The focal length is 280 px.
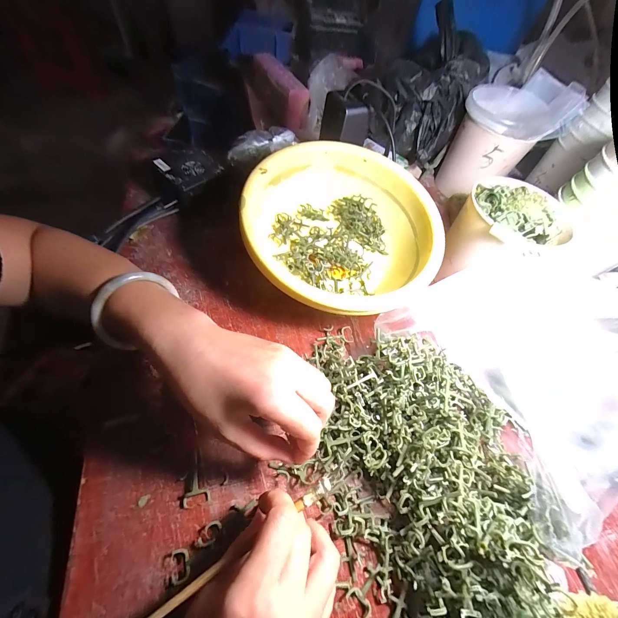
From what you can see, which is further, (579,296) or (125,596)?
(579,296)

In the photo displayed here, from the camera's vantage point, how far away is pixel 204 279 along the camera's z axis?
35.2 cm

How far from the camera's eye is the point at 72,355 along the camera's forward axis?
352mm

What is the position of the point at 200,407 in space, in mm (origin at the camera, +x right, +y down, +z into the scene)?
(-71, 64, 184)

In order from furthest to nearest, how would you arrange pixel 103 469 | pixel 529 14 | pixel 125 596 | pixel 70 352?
pixel 529 14
pixel 70 352
pixel 103 469
pixel 125 596

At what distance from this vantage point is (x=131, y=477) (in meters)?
0.24

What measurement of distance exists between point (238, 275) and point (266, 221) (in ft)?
0.26

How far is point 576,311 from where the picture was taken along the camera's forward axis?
28.9cm

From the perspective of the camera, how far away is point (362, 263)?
1.236 ft

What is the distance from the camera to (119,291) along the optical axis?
0.23 m

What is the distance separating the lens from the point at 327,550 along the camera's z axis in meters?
0.19

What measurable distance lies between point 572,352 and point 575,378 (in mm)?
26

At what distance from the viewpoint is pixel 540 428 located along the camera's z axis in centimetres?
29.0

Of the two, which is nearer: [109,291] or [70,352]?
[109,291]

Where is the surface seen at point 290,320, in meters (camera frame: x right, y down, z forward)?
(-0.022, 0.013, 0.342)

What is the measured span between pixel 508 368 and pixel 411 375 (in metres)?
0.14

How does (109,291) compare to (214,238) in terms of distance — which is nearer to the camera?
(109,291)

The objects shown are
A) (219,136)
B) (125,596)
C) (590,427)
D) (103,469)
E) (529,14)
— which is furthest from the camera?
(219,136)

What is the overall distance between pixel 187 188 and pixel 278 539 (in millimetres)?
384

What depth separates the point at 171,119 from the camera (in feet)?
6.25

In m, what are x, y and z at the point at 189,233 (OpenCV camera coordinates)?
(-0.161, -0.102, 0.379)

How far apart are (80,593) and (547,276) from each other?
0.49 metres

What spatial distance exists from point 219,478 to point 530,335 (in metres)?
0.35
